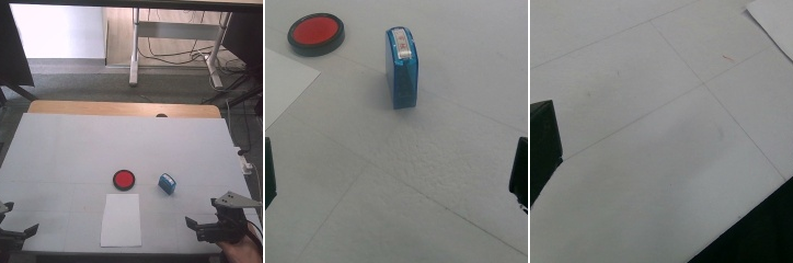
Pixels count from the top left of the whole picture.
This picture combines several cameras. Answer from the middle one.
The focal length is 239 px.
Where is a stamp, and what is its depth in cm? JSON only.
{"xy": [401, 66], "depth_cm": 18.2}
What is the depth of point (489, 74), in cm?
23.7
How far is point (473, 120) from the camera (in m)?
0.210
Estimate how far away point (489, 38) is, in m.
0.265
